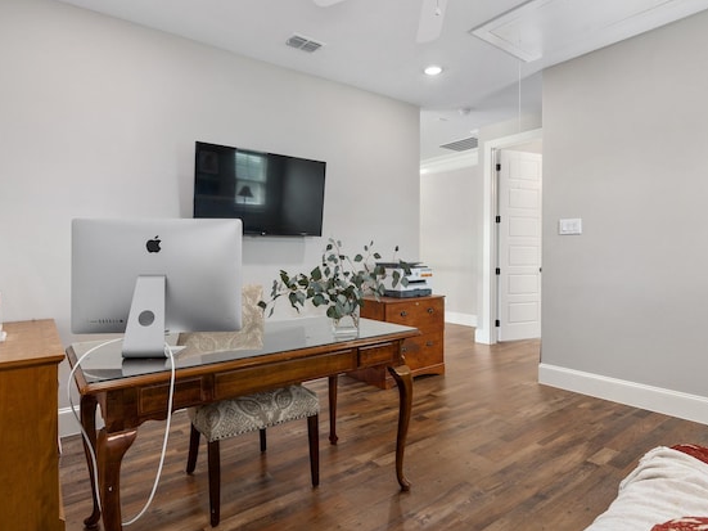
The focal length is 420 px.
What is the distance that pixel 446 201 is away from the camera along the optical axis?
6.84 m

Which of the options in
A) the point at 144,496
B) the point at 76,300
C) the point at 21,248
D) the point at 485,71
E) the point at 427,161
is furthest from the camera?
the point at 427,161

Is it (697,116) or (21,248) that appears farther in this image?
(697,116)

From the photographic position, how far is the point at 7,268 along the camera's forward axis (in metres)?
2.39

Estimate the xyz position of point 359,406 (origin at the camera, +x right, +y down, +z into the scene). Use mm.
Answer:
(34, 1041, 3116)

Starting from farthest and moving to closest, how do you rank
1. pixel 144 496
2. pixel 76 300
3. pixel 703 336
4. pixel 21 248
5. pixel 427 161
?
1. pixel 427 161
2. pixel 703 336
3. pixel 21 248
4. pixel 144 496
5. pixel 76 300

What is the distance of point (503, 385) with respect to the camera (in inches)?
143

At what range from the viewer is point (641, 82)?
3151 mm

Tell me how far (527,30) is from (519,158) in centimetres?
247

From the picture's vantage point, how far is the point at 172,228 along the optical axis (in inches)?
54.1

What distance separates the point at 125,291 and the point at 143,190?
1782 millimetres

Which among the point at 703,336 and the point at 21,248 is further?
the point at 703,336

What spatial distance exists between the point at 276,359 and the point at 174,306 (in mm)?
416

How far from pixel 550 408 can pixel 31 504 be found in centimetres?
306

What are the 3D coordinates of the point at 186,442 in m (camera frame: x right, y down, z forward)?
(-0.99, 1.05, 2.46)

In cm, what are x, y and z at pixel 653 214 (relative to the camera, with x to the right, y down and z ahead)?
(214, -37, 312)

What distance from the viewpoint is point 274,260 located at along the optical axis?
11.6 ft

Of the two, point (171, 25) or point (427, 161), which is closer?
point (171, 25)

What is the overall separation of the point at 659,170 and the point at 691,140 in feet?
0.80

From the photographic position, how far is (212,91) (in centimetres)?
318

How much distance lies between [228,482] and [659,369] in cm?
301

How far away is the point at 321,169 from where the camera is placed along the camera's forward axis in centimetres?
369

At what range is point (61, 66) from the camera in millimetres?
2542
